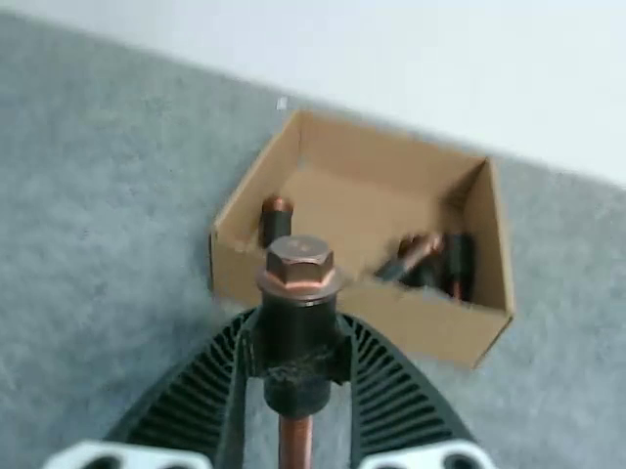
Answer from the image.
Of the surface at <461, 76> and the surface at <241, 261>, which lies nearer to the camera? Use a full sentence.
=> Looking at the surface at <461, 76> and the surface at <241, 261>, what sits nearer the lens is the surface at <241, 261>.
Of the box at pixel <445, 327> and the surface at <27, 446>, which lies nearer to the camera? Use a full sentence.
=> Looking at the box at pixel <445, 327> and the surface at <27, 446>, what sits nearer the lens is the surface at <27, 446>.
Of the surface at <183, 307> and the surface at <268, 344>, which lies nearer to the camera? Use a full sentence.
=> Looking at the surface at <183, 307> and the surface at <268, 344>, what sits nearer the lens is the surface at <268, 344>.
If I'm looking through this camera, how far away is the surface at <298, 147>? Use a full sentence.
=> Relative to the camera, the surface at <298, 147> sits at a depth of 34.7 centimeters.
